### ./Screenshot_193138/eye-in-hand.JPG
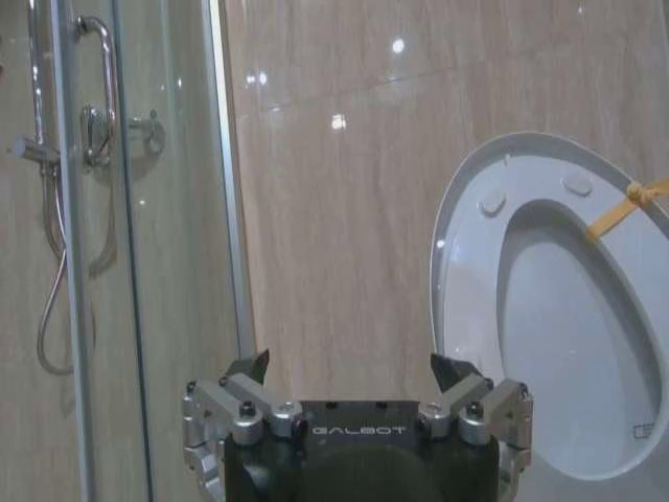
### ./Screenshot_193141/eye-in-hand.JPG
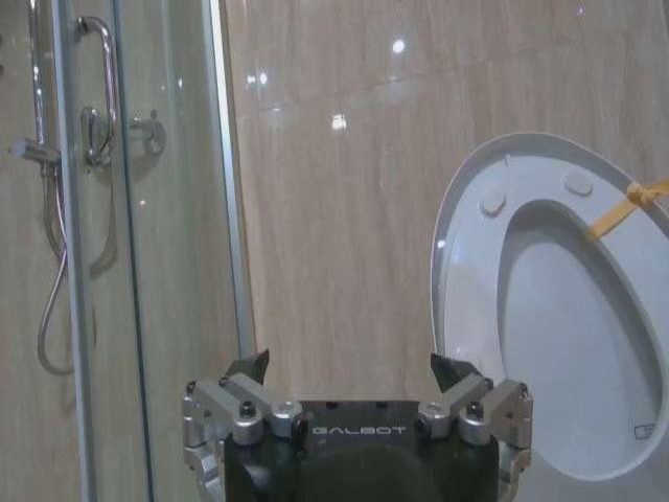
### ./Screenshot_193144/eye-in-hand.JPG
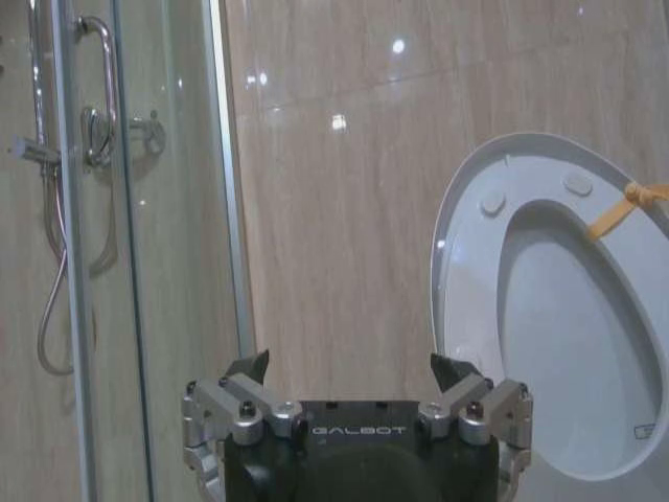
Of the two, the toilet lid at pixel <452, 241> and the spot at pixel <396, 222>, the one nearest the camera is the toilet lid at pixel <452, 241>.
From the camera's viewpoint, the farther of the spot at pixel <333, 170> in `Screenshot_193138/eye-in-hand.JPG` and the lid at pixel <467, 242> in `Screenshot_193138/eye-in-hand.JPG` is the spot at pixel <333, 170> in `Screenshot_193138/eye-in-hand.JPG`.
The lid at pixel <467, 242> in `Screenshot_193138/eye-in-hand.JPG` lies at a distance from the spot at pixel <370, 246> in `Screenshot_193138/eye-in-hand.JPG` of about 30.8 centimetres.
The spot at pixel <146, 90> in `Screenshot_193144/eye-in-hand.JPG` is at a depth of 56.3 centimetres.
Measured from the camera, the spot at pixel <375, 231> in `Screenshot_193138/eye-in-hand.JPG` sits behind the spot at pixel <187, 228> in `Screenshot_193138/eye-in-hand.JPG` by 18.1 centimetres.
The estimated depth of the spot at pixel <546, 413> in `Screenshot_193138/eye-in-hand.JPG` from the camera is 51.1 centimetres.
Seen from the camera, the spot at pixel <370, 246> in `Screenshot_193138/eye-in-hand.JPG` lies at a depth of 82.5 centimetres.
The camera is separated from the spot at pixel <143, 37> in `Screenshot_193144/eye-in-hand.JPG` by 57.1 centimetres.
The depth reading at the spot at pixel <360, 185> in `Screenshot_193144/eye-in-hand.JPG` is 84.5 centimetres.
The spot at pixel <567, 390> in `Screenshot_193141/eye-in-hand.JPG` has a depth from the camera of 51.3 centimetres.
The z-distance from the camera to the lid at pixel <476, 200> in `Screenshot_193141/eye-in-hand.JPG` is 56.3 centimetres.
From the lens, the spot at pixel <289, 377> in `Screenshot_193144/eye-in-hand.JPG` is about 81.2 centimetres away.
